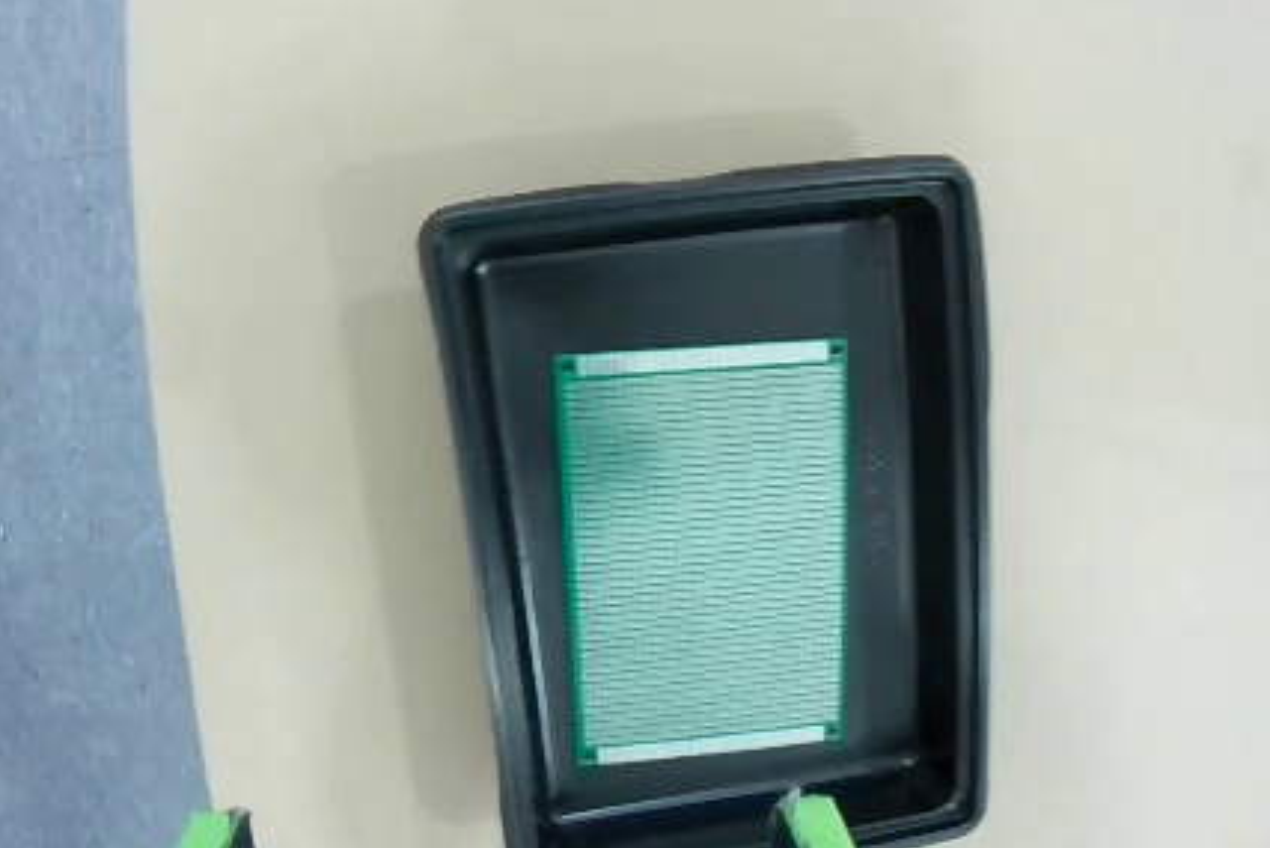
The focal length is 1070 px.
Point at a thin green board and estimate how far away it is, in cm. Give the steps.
Location: (709, 450)
Edge pixels: (565, 560), (844, 544)
Size in the image = √((844 - 565)² + (560 - 544)²) = 279 px
Actual size ≈ 7.9 cm
Distance from the camera = focal length × actual size / size in the image = 1070 × 7.9 / 279 = 30.3 cm
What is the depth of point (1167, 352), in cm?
28.3
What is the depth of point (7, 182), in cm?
106.1
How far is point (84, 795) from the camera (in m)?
1.261
